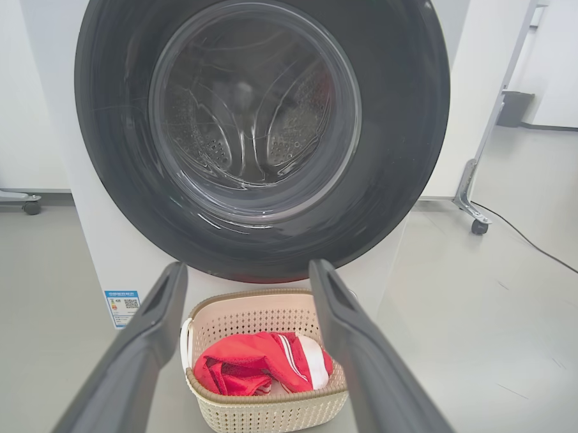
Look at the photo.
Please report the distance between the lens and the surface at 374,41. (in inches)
15 in.
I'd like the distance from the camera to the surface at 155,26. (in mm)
367 mm.
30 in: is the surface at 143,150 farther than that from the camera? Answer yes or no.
No.
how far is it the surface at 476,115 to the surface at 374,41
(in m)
0.90 m.
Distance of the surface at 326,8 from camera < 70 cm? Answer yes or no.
Yes.
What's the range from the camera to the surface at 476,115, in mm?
1121 mm.
